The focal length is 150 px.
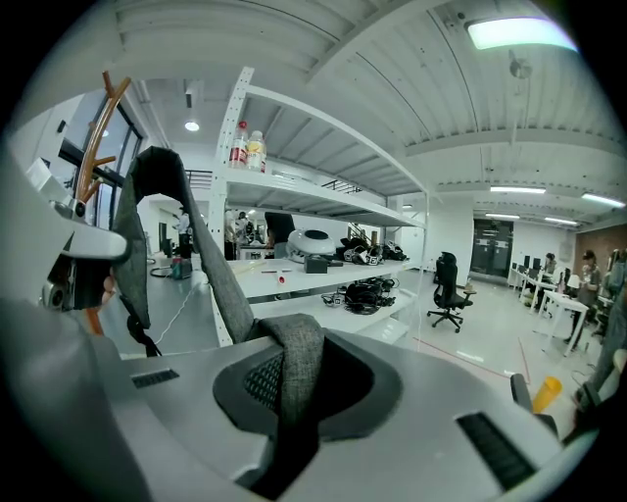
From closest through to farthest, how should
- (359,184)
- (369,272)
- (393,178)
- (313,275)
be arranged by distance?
(313,275) → (369,272) → (393,178) → (359,184)

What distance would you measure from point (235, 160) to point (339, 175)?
1.161 metres

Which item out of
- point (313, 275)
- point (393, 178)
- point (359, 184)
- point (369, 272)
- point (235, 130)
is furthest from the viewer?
point (359, 184)

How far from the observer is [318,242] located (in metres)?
1.009

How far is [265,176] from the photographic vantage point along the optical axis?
50.1cm

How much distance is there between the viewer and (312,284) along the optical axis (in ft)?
2.213

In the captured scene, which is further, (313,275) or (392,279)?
(392,279)

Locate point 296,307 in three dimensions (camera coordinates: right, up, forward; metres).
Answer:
(-0.137, -0.430, 1.160)

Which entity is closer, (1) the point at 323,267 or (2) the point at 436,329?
(1) the point at 323,267

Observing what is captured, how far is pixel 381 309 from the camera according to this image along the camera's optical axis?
1191 mm

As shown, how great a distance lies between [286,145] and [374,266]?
1.083m

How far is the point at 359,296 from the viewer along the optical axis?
48.62 inches

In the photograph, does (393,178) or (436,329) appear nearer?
(393,178)

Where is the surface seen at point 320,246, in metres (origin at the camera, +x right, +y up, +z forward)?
(0.052, 0.053, 1.001)

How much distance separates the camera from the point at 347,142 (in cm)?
81.3

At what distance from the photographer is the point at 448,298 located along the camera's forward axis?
164.8cm

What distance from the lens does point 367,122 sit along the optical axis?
1557 millimetres

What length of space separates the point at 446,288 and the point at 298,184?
7.858 feet

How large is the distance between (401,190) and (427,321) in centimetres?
205.7

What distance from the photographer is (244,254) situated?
2.083 metres

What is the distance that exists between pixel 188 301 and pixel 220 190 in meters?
2.271

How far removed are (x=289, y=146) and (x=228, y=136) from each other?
61.1 centimetres

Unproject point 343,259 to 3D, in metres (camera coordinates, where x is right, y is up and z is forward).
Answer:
(0.253, -0.041, 1.224)
